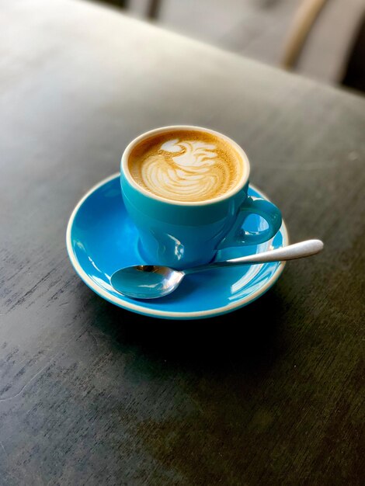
> Which is nearer in depth, the blue ceramic coffee cup at (193,219) or pixel (286,194)?
blue ceramic coffee cup at (193,219)
> Which is nearer in depth, the blue saucer at (119,250) or pixel (5,103)?
blue saucer at (119,250)
> Which is nearer in depth, pixel (106,134) or pixel (301,370)?
pixel (301,370)
> Estimate the distance between the camera and the silver spoon at (172,279). In cm, please. Digits only.
49.6
> Calculate the distance from the blue ceramic coffee cup at (193,219) to the blue saucer at (119,250). In cm, please. Digits only.
7.1
> Quick check: how far is pixel (301,370) from the silver spoon at (172,279) in cm? Digits only.
10.0
> Give me the direct distance from pixel (286,194) to pixel (5,103). In cm, please. Digits only.
25.8
